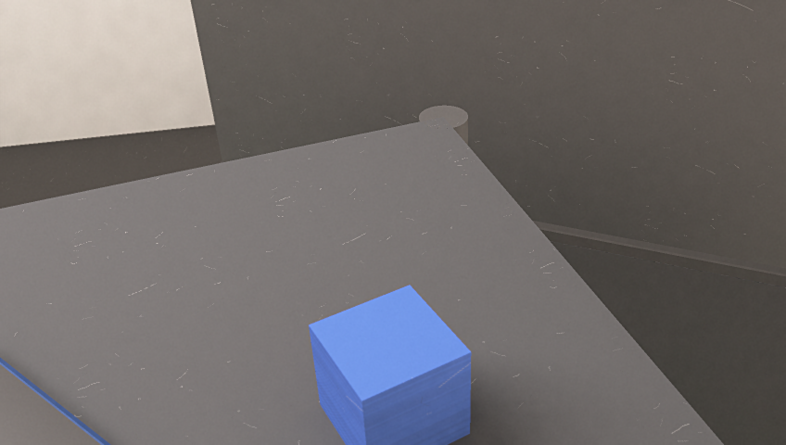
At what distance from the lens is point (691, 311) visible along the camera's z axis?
528 mm

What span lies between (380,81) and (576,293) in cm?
52.0

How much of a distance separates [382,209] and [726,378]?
0.368m

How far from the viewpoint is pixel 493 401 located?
209 mm

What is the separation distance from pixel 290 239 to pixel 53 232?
0.085 metres

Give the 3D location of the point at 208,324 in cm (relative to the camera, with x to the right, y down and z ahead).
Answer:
(-5.5, 3.0, 23.9)

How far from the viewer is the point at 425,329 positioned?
0.191 meters

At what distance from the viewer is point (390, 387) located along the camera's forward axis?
0.177 m

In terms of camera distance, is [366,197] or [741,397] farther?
[741,397]

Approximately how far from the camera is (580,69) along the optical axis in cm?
65.4

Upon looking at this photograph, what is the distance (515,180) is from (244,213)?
1.587 feet

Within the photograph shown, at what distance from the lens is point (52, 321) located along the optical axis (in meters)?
0.243

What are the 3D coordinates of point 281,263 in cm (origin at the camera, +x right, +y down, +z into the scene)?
(-3.6, 1.3, 26.1)

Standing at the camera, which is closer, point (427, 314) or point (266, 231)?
point (427, 314)

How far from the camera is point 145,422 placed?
0.685ft

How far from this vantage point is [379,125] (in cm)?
76.4

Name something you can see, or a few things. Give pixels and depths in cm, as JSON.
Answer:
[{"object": "block", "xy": [392, 373], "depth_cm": 18.0}]

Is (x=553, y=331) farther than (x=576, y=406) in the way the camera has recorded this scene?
Yes
